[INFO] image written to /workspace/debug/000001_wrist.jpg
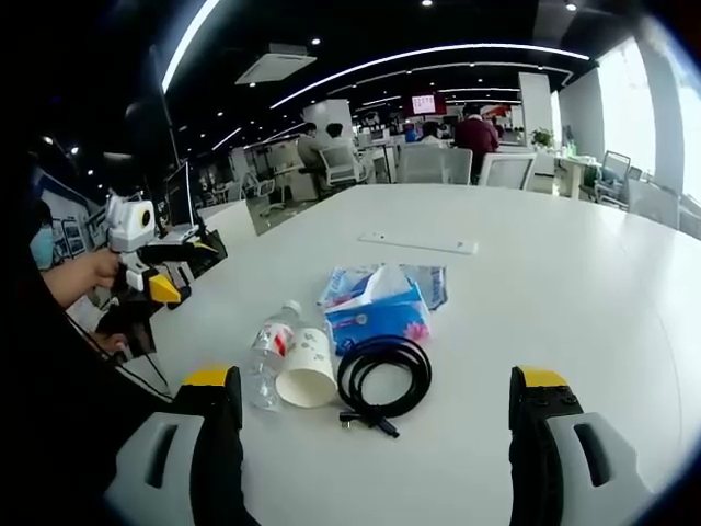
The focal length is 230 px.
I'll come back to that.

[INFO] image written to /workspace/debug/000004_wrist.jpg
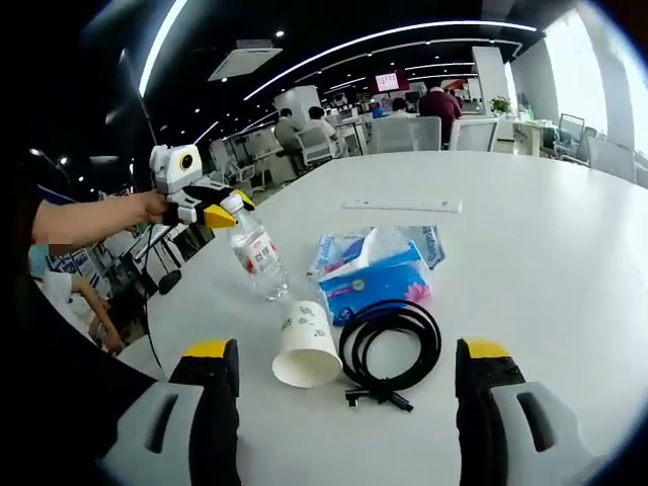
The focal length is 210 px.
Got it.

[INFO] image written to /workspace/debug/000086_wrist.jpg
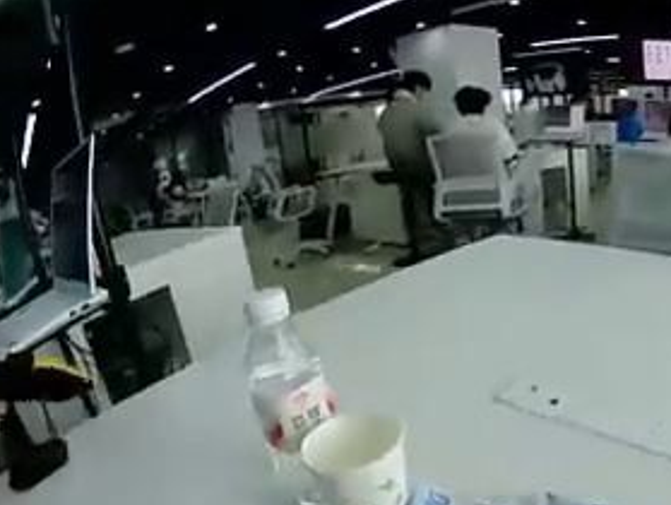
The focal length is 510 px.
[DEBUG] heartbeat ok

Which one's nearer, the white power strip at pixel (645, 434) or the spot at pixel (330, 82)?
white power strip at pixel (645, 434)
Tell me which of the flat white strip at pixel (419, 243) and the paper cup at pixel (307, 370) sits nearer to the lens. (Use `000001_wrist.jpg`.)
paper cup
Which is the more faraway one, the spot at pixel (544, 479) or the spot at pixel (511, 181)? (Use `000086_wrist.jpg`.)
spot at pixel (511, 181)
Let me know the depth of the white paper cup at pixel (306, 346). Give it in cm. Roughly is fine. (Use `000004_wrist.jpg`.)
18
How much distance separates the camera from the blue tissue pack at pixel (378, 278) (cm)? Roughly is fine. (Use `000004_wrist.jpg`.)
26
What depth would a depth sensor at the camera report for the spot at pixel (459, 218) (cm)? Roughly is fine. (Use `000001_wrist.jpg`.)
64
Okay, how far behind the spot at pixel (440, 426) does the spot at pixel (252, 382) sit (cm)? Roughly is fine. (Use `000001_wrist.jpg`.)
8
